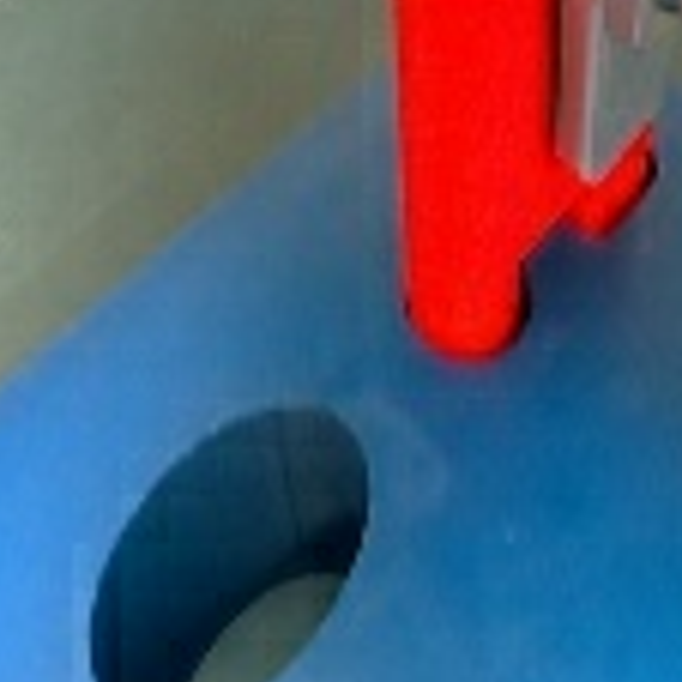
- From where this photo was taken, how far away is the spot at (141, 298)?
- Roughly 16.9 centimetres
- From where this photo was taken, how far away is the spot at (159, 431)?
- Roughly 15.7 centimetres
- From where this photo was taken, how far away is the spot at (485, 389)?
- Roughly 15.5 centimetres
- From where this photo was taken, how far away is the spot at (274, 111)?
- Roughly 25.7 centimetres
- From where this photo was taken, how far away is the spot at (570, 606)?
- Roughly 13.7 centimetres
